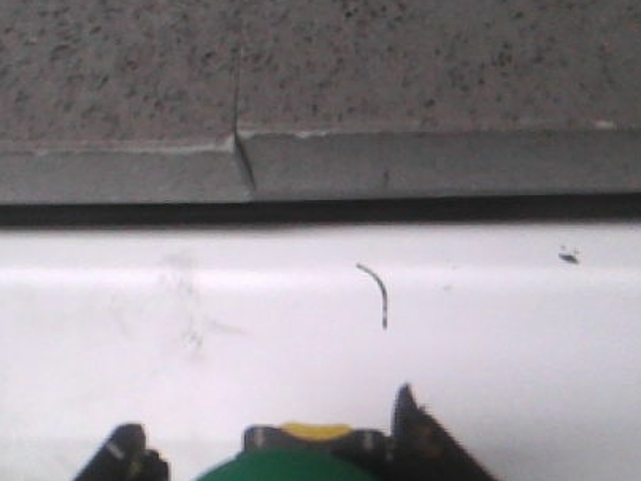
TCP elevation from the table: 6.5 inches.
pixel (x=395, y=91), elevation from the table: 3.7 inches.
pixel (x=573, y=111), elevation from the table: 3.7 inches.
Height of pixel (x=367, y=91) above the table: 3.7 inches.
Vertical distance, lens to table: 11.2 inches.
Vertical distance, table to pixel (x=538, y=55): 3.7 inches.
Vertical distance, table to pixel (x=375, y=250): 0.0 inches.
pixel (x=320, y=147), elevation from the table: 3.3 inches.
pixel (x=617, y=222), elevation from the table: 0.0 inches.
